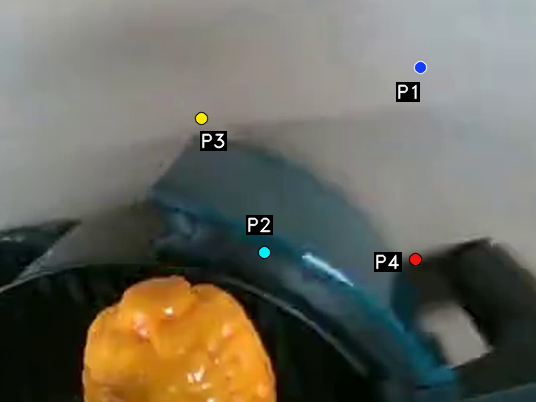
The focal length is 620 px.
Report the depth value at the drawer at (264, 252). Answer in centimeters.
17.4 centimetres
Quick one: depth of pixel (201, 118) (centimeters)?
28.9 centimetres
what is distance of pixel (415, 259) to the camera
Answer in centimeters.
30.3 centimetres
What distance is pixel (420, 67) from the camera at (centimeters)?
27.6 centimetres
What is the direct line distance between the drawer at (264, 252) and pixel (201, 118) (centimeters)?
13.0 centimetres
